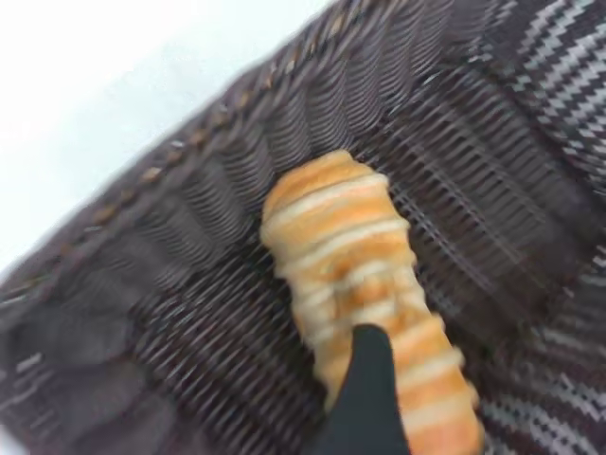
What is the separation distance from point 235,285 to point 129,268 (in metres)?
0.06

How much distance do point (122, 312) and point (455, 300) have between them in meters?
0.18

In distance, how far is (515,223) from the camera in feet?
1.10

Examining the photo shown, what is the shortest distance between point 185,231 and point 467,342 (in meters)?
0.17

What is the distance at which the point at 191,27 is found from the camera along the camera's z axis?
1.087 feet

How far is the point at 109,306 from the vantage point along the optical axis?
0.29m

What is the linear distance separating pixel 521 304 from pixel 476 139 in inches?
3.84

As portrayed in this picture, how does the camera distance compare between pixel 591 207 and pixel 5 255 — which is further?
pixel 591 207

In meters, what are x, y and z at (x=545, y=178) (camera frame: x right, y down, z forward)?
(0.137, -0.032, 0.340)

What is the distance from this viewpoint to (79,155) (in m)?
0.31

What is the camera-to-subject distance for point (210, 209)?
0.27 metres

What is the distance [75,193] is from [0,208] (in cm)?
3.6

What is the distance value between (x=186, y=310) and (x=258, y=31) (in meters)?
0.16

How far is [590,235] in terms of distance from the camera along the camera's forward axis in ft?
1.11

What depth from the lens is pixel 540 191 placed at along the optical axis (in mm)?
339

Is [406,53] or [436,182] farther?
[436,182]

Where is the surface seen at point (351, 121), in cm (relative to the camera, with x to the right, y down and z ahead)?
(2.1, -5.7, 29.4)

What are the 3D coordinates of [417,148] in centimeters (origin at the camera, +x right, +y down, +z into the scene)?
(6.2, -4.9, 33.3)

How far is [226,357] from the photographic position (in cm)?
30.6

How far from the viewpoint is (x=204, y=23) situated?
1.091ft
